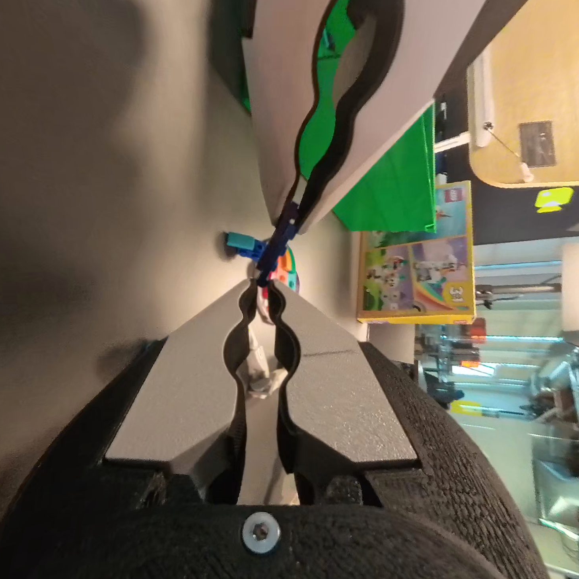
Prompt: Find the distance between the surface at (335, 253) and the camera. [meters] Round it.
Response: The camera is 0.39 m from the surface at (335, 253).

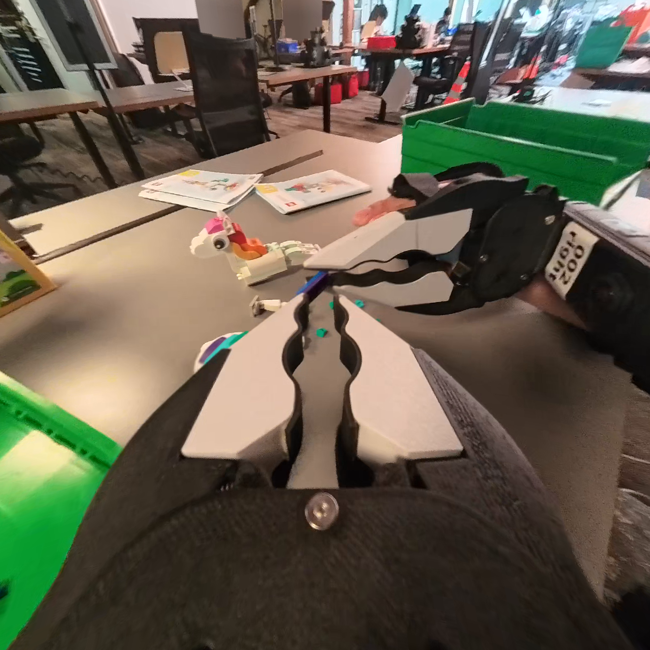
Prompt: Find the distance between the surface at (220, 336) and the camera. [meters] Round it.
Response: The camera is 0.26 m from the surface at (220, 336).

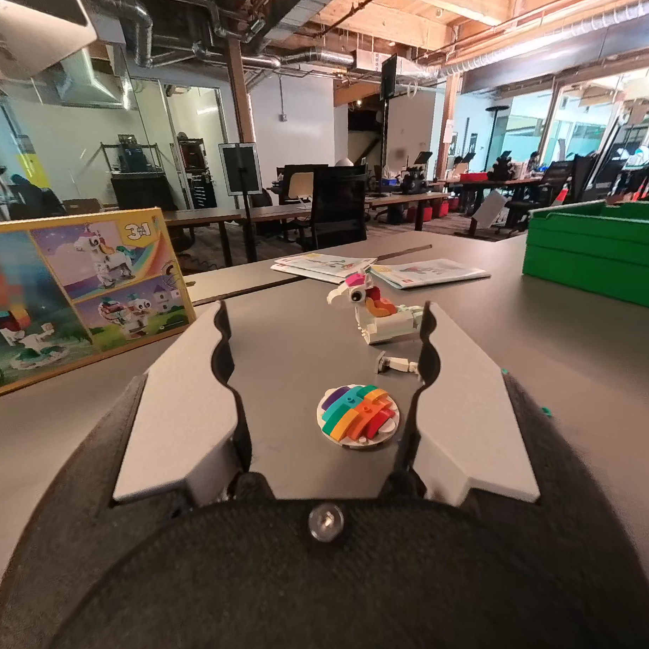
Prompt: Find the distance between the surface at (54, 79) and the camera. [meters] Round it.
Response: The camera is 4.30 m from the surface at (54, 79).

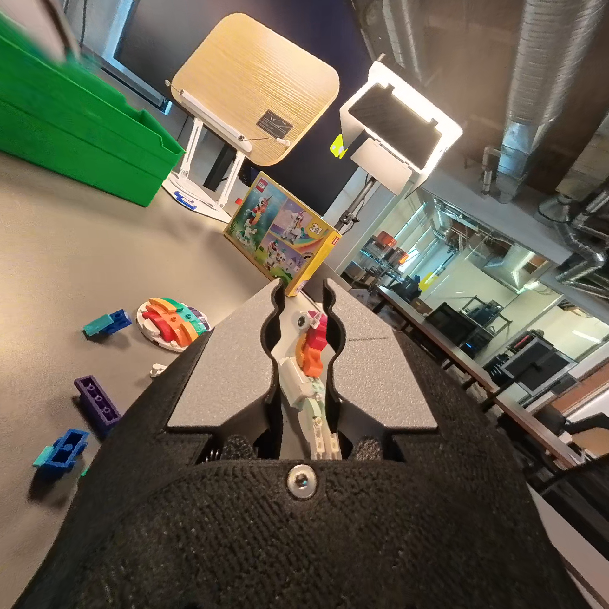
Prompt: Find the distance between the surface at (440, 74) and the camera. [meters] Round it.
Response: The camera is 3.06 m from the surface at (440, 74).

